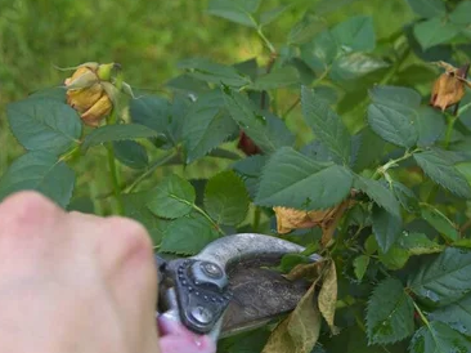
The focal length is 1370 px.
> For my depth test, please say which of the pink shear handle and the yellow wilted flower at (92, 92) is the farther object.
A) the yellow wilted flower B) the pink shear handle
A
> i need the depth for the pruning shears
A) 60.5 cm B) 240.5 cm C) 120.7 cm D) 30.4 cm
A
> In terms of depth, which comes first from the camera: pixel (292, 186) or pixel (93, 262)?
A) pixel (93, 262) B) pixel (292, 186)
A
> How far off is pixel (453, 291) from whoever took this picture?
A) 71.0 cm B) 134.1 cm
A
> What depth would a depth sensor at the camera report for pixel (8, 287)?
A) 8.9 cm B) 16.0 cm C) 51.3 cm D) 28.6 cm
C
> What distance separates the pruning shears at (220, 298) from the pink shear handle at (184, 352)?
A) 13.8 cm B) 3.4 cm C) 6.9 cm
B
